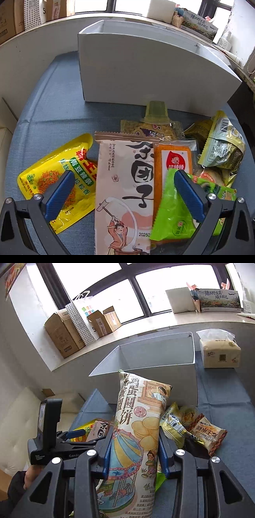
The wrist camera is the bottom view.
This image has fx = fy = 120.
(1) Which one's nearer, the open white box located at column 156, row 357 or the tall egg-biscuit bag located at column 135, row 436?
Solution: It's the tall egg-biscuit bag.
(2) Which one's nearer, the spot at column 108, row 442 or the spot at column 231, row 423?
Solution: It's the spot at column 108, row 442.
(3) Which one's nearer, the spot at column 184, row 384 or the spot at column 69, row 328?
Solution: It's the spot at column 184, row 384.
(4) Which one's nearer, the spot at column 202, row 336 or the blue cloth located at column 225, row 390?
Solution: It's the blue cloth located at column 225, row 390.
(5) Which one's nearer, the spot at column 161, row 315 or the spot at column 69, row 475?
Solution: It's the spot at column 69, row 475.
